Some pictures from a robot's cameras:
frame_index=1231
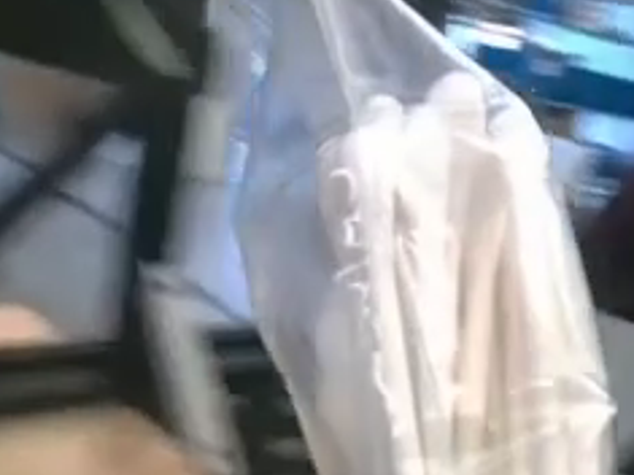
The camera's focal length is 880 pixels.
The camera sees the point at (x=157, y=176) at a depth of 61 centimeters.
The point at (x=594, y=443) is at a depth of 7 centimeters.
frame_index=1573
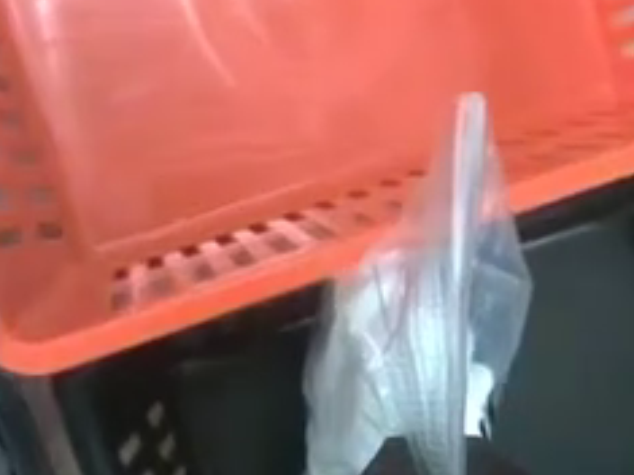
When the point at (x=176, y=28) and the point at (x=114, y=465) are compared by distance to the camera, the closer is the point at (x=114, y=465).
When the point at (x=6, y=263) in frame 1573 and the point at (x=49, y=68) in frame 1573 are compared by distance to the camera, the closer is the point at (x=6, y=263) in frame 1573.
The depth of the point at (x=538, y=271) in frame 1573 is 20 centimeters.
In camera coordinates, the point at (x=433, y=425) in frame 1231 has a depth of 7 centimeters.
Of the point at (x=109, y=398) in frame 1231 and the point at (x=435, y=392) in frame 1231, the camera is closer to the point at (x=435, y=392) in frame 1231.
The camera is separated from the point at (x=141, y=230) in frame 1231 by 61 centimeters.
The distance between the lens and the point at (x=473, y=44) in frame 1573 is 20 centimeters.
